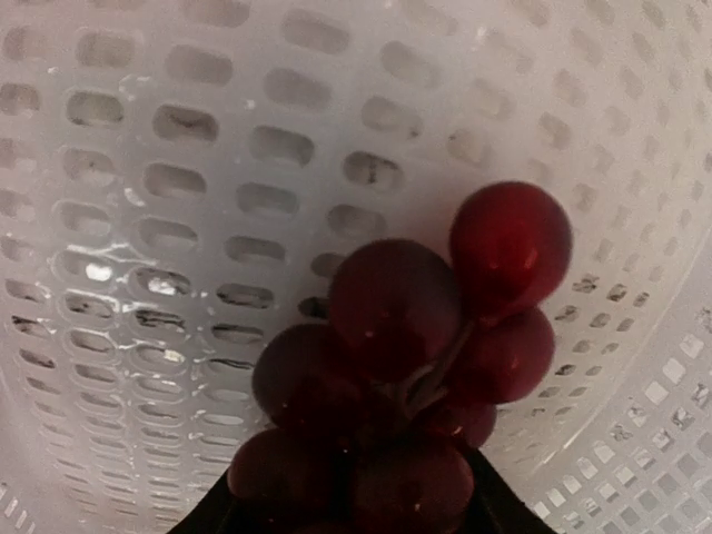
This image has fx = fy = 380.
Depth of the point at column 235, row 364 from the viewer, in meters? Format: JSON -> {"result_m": 0.080}
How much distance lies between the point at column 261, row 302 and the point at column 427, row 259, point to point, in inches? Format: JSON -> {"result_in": 1.3}
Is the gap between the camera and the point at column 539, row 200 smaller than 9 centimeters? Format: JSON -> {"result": true}
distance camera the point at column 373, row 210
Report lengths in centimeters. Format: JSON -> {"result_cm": 6.9}
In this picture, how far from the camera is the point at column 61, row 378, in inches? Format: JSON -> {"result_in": 3.0}
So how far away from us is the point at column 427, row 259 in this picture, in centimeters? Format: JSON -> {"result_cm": 5.9}
